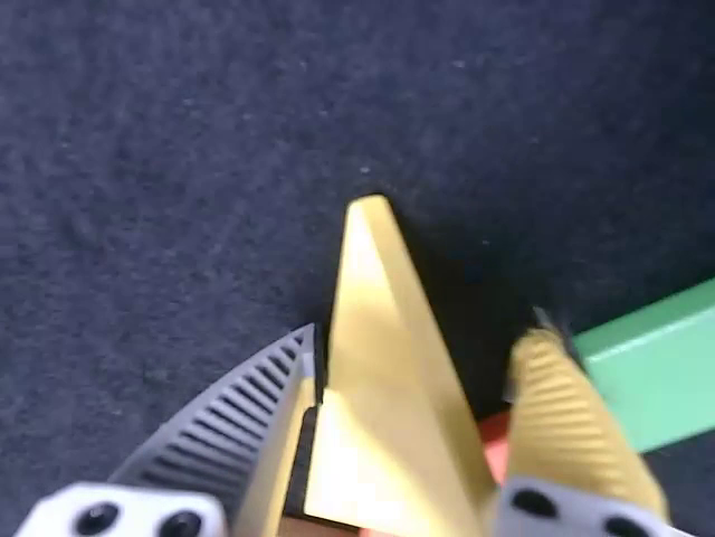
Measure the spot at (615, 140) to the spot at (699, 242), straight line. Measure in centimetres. 3
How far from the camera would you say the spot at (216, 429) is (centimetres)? 9
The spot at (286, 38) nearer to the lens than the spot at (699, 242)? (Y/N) Y
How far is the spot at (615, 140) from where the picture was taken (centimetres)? 8
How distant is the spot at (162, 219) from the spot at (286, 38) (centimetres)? 4
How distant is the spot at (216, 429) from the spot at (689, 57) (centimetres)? 10
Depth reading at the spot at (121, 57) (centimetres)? 7
